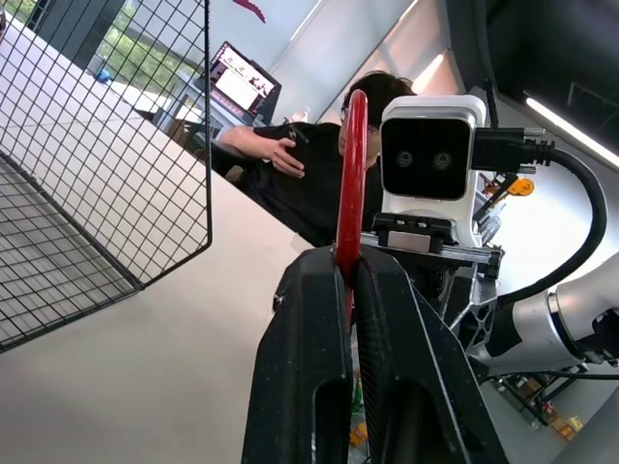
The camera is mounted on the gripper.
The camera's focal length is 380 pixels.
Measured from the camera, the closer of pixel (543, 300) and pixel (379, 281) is pixel (379, 281).
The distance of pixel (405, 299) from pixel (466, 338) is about 100 mm.
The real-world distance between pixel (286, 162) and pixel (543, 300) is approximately 846 mm.
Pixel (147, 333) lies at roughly 267 mm from the camera.
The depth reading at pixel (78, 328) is 233 mm.
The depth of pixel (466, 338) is 155 mm.
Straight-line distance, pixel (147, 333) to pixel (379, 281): 238 mm.
